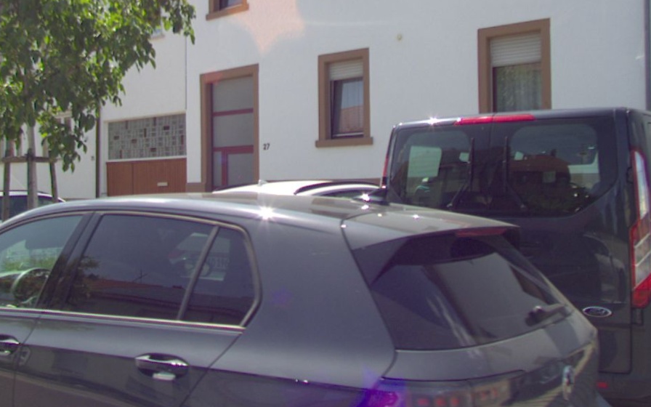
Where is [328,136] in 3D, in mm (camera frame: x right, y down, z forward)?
(30, -1288, 14567)

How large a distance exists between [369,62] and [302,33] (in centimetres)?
177

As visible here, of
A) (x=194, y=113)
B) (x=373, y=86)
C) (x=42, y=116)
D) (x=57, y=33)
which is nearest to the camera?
(x=42, y=116)

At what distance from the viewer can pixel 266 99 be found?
15351mm

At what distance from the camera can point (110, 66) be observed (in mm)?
8347

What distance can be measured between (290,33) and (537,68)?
5.00 m

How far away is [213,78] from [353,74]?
3650mm

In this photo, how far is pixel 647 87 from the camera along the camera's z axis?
1111cm

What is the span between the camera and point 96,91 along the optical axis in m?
9.54

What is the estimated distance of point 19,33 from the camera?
8.01 metres

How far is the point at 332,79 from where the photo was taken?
14.5 meters

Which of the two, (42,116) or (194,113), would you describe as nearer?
(42,116)

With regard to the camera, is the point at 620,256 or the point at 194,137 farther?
the point at 194,137

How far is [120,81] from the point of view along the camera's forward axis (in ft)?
32.5

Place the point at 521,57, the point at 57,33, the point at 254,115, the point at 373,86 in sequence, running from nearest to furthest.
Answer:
1. the point at 57,33
2. the point at 521,57
3. the point at 373,86
4. the point at 254,115

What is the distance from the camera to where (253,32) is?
51.1 feet

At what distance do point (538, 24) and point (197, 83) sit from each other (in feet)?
25.8

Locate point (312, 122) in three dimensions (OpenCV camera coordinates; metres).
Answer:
(-0.30, -1.60, 14.70)

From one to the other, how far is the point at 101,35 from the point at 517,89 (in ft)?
24.4

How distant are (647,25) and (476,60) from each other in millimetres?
2606

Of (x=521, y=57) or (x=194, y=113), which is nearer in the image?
(x=521, y=57)

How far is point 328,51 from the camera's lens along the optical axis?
14429mm

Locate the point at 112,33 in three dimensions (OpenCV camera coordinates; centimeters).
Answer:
(-260, -201, 852)
